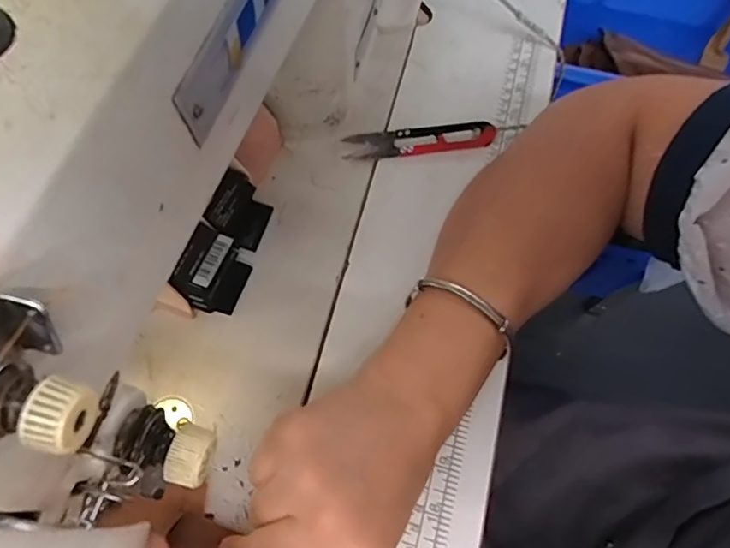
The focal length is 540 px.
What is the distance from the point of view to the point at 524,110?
410mm

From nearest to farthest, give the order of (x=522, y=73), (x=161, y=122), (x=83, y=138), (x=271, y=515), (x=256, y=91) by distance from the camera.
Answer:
(x=83, y=138) → (x=161, y=122) → (x=256, y=91) → (x=271, y=515) → (x=522, y=73)

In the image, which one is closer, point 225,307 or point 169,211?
point 169,211

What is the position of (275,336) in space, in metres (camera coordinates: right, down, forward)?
(-0.056, 0.038, 0.329)

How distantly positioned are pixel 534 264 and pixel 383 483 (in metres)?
0.14

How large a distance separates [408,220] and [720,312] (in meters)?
0.18

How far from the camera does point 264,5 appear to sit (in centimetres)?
18.6

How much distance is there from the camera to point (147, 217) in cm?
15.4

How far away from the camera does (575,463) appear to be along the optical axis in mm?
451

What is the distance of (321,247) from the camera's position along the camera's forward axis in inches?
13.99

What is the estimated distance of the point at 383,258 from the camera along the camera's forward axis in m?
0.35

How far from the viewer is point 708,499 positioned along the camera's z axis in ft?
1.32

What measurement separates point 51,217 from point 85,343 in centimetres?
3.8

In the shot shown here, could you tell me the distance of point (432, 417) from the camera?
0.27 m

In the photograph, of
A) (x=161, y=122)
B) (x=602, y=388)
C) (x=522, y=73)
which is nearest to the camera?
(x=161, y=122)

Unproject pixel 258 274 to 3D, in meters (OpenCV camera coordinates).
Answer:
(-0.069, 0.000, 0.342)

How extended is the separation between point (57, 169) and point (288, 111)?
262 millimetres

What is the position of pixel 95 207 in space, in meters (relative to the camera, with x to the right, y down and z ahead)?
(-0.069, -0.017, 0.133)

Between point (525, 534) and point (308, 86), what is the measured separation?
1.258ft

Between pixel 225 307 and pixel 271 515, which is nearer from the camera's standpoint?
pixel 271 515

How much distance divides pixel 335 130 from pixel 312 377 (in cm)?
18.0

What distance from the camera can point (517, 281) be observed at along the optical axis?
11.39 inches

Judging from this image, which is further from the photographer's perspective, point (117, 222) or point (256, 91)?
point (256, 91)
